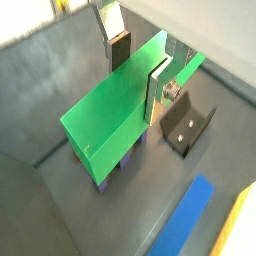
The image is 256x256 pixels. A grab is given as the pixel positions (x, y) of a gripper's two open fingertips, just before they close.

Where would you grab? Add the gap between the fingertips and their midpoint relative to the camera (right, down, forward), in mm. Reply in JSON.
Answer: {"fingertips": [[195, 120], [213, 134]], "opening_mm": 51, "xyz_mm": [203, -4, 401]}

